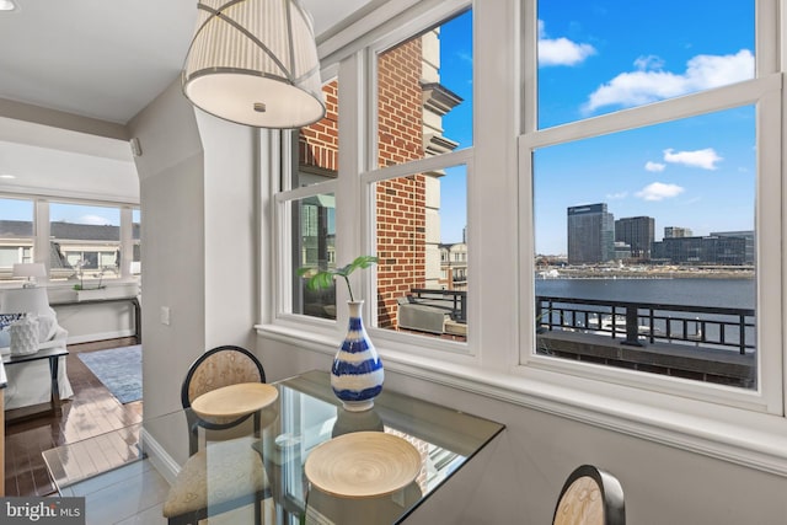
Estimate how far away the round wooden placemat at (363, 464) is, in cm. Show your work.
Opposite edges: (304, 466), (421, 465)
True span ≈ 35.1 cm
Apparent span = √((421 − 304)² + (466 − 465)²) = 117 px
Focal length ≈ 360 px
Distance = focal length × true span ÷ apparent span = 360 × 35.1 ÷ 117 = 108.0 cm
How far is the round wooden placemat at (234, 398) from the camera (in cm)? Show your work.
Opposite edges: (192, 409), (278, 392)
True span ≈ 38.0 cm
Apparent span = √((278 − 192)² + (409 − 392)²) = 88 px
Distance = focal length × true span ÷ apparent span = 360 × 38.0 ÷ 88 = 155.5 cm
